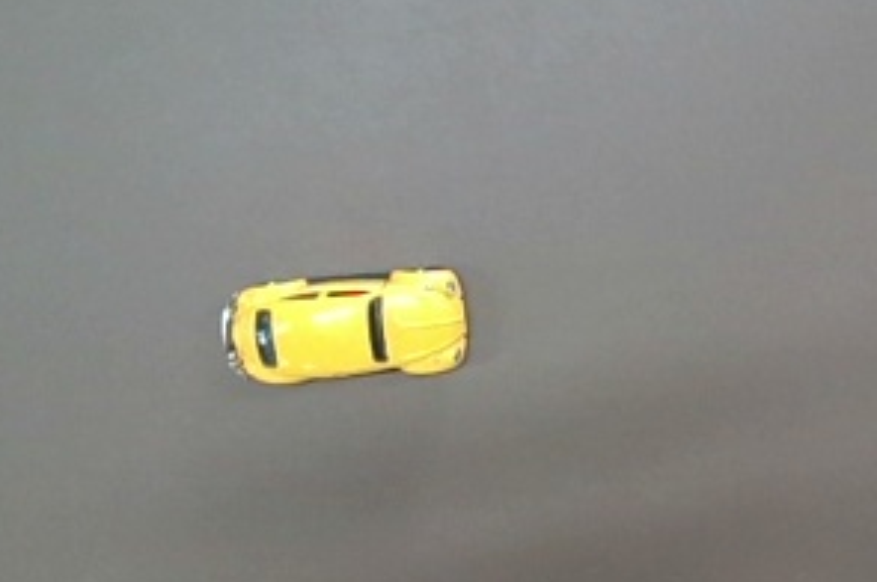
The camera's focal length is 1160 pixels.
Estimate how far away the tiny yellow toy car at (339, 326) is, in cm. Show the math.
Actual span ≈ 11.0 cm
Edge pixels: (224, 335), (467, 318)
Apparent span = √((467 - 224)² + (335 - 318)²) = 244 px
Depth = focal length · actual span / apparent span = 1160 · 11.0 / 244 = 52.3 cm
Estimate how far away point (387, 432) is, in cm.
54.8
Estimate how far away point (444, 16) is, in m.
0.514
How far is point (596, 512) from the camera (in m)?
0.560
